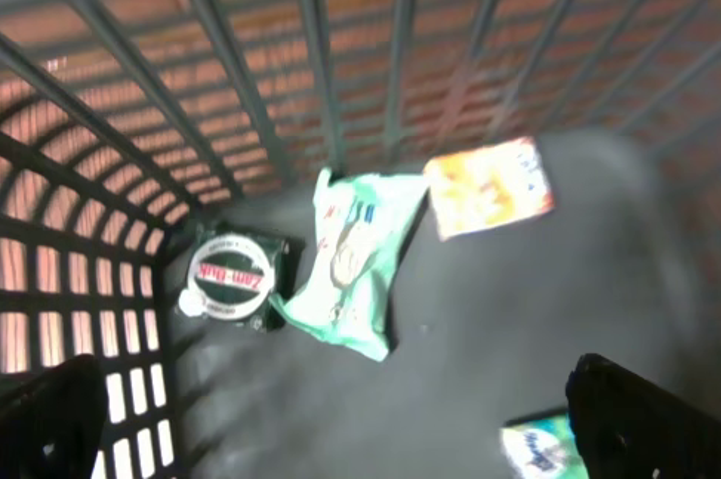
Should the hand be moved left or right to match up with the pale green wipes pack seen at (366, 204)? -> right
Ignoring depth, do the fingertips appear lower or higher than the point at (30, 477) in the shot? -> higher
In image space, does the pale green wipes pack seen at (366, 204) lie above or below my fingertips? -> above
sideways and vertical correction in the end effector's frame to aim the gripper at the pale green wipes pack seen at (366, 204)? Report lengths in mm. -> right: 23mm, then down: 65mm
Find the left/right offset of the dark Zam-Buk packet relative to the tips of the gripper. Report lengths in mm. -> left: 63mm
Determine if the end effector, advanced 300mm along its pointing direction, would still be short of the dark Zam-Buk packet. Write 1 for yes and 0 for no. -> 0
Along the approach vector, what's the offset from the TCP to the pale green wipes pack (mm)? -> 224mm
